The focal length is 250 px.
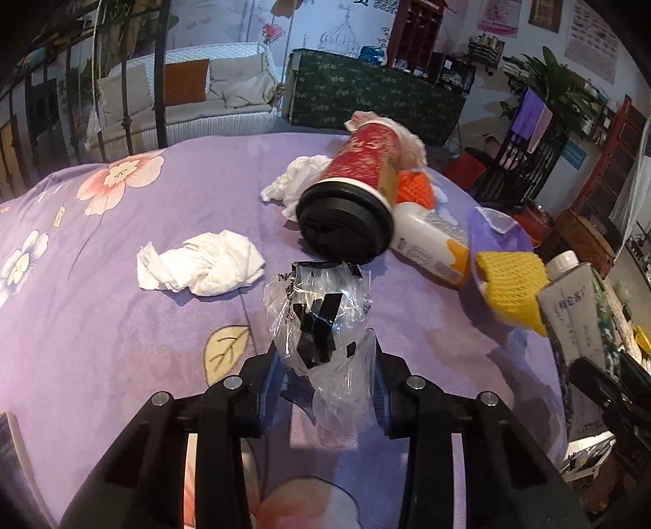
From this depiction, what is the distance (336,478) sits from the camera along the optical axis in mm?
118

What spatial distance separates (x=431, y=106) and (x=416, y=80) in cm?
34.7

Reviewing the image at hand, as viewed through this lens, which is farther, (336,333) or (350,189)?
(350,189)

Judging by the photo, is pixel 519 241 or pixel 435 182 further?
pixel 435 182

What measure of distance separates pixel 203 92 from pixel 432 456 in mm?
1809

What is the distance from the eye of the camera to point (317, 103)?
5.917 ft

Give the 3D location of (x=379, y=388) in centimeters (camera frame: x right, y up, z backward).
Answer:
(1.8, -4.0, -8.0)

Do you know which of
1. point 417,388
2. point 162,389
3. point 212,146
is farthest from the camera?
point 212,146

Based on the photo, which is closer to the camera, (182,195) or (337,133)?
(182,195)

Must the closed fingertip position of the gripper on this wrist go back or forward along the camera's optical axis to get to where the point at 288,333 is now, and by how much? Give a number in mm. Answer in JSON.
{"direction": "back", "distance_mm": 34}

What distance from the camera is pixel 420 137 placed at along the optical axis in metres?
2.300

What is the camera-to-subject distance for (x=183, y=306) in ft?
0.589

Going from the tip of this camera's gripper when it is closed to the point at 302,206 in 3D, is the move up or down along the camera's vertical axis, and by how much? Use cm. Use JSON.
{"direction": "up", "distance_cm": 9.2}

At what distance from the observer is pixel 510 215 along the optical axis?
159.2 centimetres

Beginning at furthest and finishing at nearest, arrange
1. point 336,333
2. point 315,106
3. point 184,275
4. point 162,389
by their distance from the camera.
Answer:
point 315,106, point 184,275, point 162,389, point 336,333

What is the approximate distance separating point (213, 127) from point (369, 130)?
111.7 cm

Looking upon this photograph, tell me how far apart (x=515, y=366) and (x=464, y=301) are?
0.093 metres

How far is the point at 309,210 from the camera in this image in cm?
20.2

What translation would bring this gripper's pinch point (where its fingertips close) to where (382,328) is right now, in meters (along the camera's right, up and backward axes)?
(0.046, -0.010, -0.070)

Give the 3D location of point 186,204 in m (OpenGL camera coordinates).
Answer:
(-0.162, 0.080, -0.250)

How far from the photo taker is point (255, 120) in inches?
41.74

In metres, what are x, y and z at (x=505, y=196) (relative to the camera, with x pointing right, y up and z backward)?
(1.468, 0.636, -1.602)

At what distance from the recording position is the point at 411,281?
0.242 metres

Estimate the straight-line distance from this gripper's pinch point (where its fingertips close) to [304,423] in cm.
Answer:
6.4

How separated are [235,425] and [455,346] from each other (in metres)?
0.201

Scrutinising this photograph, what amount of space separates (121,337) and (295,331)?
0.539ft

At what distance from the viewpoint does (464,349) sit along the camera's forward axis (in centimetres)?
19.8
